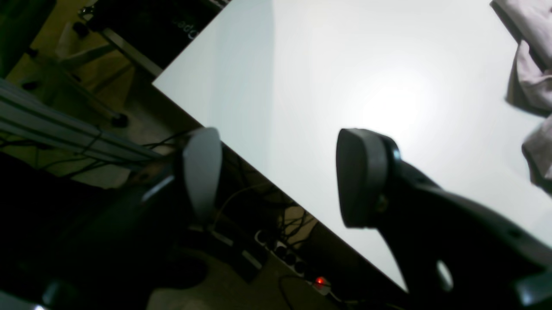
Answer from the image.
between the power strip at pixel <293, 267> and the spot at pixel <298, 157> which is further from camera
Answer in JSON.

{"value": "power strip at pixel <293, 267>"}

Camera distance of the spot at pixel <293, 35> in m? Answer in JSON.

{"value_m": 0.260}

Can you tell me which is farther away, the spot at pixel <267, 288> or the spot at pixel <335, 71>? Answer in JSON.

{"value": "spot at pixel <267, 288>"}

